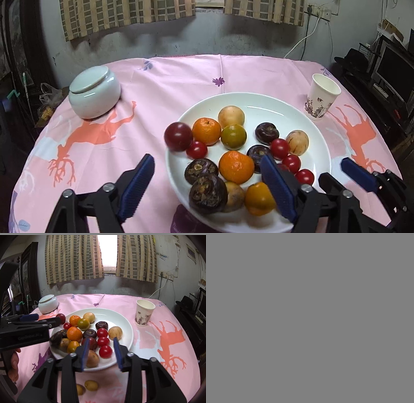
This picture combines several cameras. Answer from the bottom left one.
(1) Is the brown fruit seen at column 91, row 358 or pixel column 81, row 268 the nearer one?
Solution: the brown fruit seen at column 91, row 358
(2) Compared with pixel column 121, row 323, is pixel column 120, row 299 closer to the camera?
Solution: no
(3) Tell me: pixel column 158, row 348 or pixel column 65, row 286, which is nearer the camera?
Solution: pixel column 158, row 348
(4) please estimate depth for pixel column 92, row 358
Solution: 147 mm
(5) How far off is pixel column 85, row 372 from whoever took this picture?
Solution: 153 mm
